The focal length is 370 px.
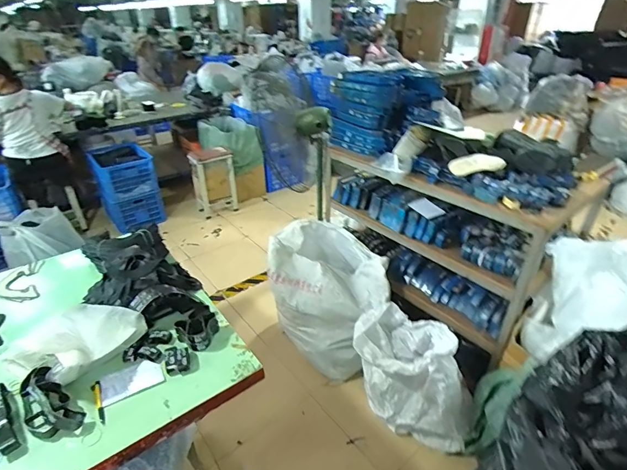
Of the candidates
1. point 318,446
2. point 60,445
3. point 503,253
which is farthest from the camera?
point 318,446

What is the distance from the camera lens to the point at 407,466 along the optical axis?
150.4 centimetres

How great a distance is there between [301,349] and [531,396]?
1.332m

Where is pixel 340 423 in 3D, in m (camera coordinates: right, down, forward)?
(0.122, 0.840, 1.656)

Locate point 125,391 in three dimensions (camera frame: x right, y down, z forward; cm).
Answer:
(-48.8, 40.6, 96.8)

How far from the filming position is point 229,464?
1.538m

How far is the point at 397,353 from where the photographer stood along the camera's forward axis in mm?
1689

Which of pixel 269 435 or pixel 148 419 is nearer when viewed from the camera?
pixel 148 419

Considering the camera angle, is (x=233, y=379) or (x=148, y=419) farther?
(x=233, y=379)

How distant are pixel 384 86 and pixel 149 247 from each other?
1.218 metres

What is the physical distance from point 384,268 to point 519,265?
0.641 metres

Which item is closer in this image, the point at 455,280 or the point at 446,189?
the point at 446,189

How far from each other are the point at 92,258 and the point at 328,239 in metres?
1.116

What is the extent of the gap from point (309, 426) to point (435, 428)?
0.541 meters

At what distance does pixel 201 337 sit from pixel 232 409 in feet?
2.510

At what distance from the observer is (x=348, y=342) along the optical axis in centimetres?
179.1

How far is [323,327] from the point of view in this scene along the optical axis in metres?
1.836

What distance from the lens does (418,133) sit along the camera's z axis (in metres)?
1.601

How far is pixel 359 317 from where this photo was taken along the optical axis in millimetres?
1741

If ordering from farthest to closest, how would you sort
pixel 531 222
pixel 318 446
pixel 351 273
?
pixel 351 273, pixel 318 446, pixel 531 222

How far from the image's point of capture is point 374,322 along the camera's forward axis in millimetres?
1708

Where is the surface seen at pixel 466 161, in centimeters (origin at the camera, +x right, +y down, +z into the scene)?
(60.3, -29.1, 144.9)

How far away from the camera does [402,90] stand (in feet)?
5.533
